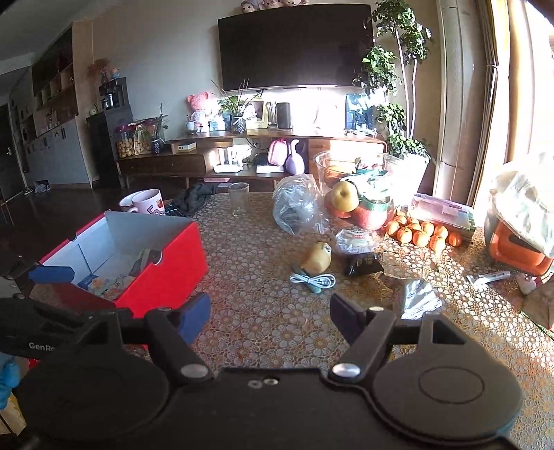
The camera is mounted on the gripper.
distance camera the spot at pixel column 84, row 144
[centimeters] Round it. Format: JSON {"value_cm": 239}
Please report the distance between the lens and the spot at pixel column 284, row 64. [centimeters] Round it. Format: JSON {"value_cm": 160}
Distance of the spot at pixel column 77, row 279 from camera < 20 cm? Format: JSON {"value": false}
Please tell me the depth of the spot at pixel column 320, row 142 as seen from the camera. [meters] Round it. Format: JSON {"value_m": 1.61}
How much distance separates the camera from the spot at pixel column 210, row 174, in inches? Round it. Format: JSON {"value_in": 80}
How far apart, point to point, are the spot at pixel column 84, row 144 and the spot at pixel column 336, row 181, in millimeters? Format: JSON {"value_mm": 3196}
